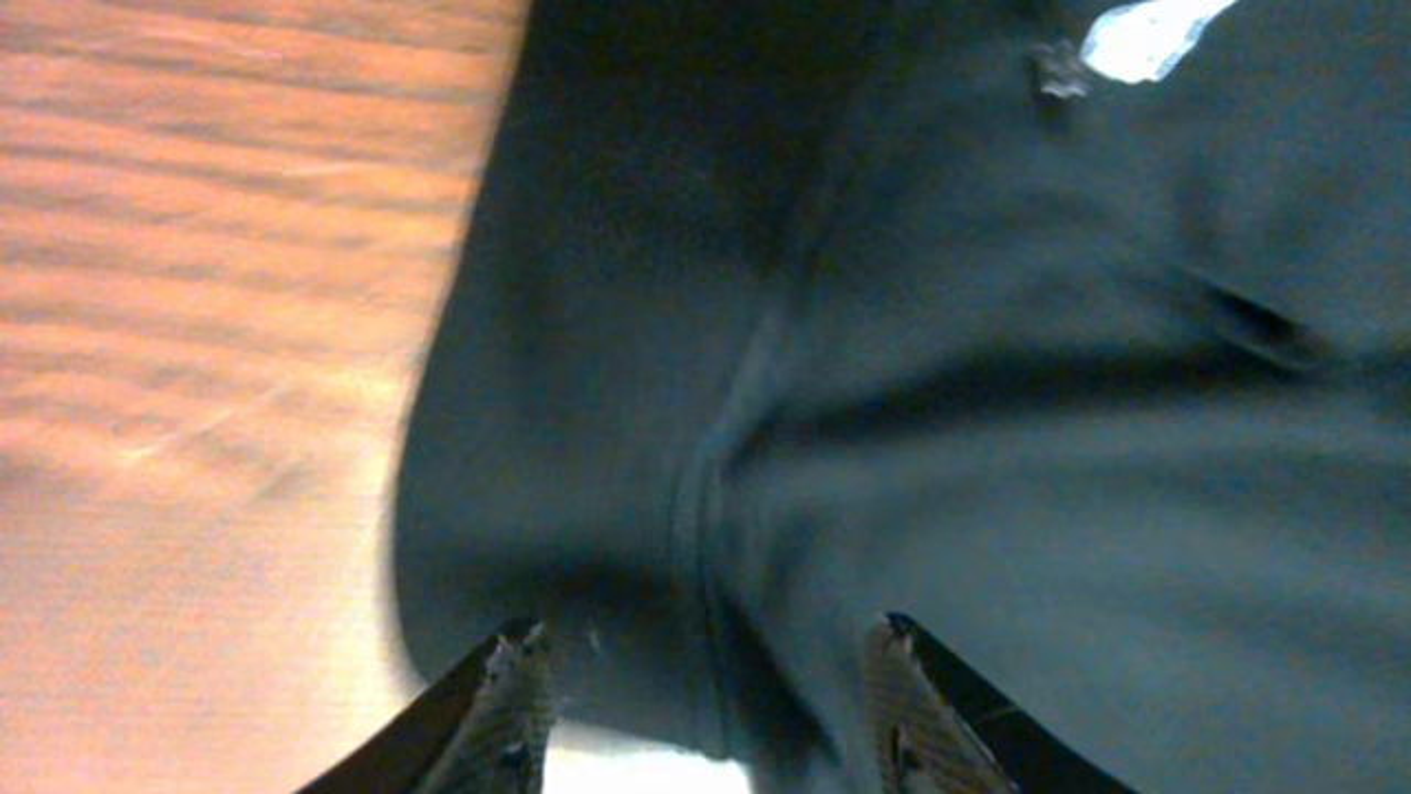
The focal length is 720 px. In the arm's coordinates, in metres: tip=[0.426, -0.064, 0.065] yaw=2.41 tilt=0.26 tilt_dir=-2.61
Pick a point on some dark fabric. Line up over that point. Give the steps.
Dark fabric: at (922, 342)
Spot straight below the gripper: (681, 477)
Offset right in the picture ≈ 0.057 m
Offset up in the picture ≈ 0.031 m
Picture right, in the arm's axes = (cos(yaw), sin(yaw)) = (cos(2.41), sin(2.41)) = (-0.744, 0.668)
Picture up, in the arm's axes = (-sin(yaw), cos(yaw)) = (-0.668, -0.744)
Move = offset right × picture right + offset up × picture up = 0.057 × (-0.744, 0.668) + 0.031 × (-0.668, -0.744) = (-0.063, 0.015) m
Target = tip + move = (0.426, -0.064) + (-0.063, 0.015) = (0.363, -0.049) m
Distance to move = √((-0.063)² + 0.015²) = 0.065 m
Lined up to begin with (within 0.02 m)? 0.065 ≥ 0.02, so no
